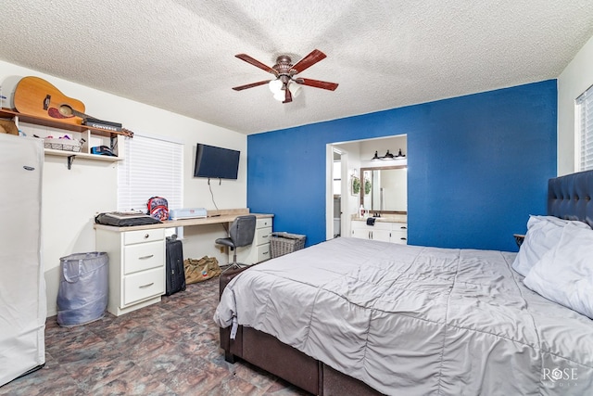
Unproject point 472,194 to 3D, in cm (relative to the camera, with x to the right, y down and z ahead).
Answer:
(204, -4, 292)

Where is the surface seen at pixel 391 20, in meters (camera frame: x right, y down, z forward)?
(0.64, -1.19, 1.69)

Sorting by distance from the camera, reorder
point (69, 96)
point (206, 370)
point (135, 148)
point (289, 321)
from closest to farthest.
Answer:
1. point (289, 321)
2. point (206, 370)
3. point (69, 96)
4. point (135, 148)

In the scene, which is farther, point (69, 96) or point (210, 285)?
point (210, 285)

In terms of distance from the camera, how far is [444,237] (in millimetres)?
3086

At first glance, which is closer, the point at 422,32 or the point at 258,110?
the point at 422,32

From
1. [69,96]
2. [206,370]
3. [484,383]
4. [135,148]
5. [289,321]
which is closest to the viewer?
[484,383]

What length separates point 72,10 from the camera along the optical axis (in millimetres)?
1634

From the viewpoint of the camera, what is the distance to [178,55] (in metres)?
2.14

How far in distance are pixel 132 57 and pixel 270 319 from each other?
2.42 meters

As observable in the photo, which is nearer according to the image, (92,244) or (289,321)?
(289,321)

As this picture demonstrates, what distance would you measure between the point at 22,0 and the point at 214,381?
2.66m

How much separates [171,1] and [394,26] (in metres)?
1.46

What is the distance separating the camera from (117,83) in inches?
106

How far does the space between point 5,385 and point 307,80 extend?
2923 mm

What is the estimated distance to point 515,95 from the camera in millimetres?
2686

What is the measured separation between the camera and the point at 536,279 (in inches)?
52.9

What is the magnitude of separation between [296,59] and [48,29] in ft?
5.98

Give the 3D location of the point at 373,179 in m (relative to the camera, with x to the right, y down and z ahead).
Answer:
(1.49, -0.36, 4.83)

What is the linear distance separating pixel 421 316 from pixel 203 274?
315 centimetres

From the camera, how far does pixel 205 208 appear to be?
4055 millimetres

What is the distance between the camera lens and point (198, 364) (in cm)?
180

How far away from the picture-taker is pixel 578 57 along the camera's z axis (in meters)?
2.06
